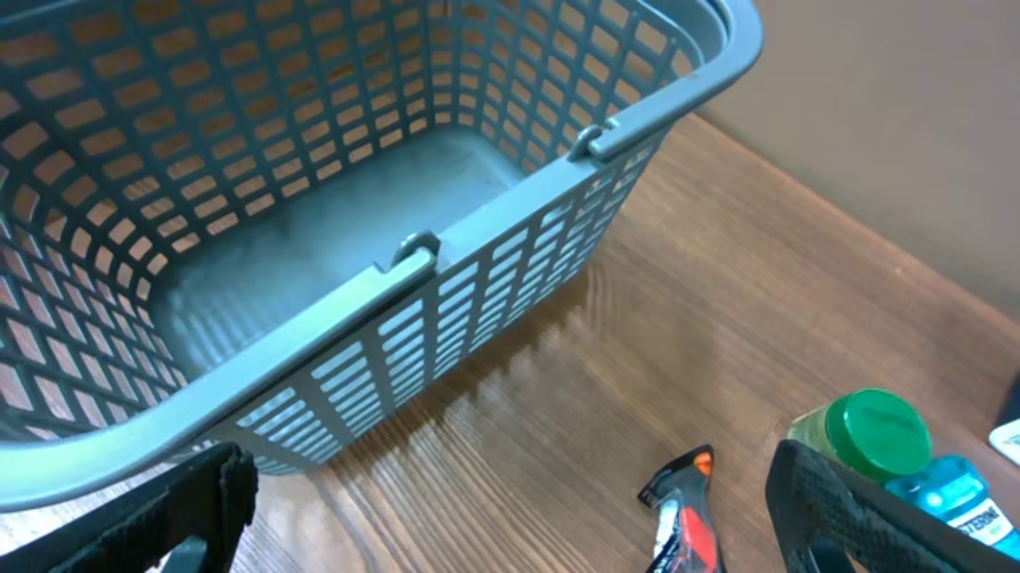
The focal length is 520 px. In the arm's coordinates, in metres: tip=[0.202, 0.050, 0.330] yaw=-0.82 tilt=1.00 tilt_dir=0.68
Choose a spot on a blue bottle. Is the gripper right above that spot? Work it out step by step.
Blue bottle: at (944, 491)
Where the gripper would land: (459, 563)
Gap right in the image ≈ 0.335 m
Gap up in the image ≈ 0.044 m
Image right, in the arm's axes = (cos(yaw), sin(yaw)) = (cos(-0.82), sin(-0.82)) = (0.682, -0.731)
Image up, in the arm's axes = (-sin(yaw), cos(yaw)) = (0.731, 0.682)
Move = gap right × image right + gap up × image up = 0.335 × (0.682, -0.731) + 0.044 × (0.731, 0.682) = (0.261, -0.215) m
Goal = tip + move = (0.202, 0.050) + (0.261, -0.215) = (0.463, -0.165) m
Distance to move = √(0.261² + (-0.215)²) = 0.338 m
Lined up (within 0.02 m)? 0.338 ≥ 0.02, so no
